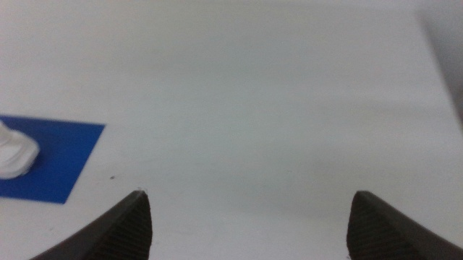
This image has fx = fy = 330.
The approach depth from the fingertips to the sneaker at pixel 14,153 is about 19.0 cm.
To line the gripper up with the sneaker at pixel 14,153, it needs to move 21.8 cm to the left.
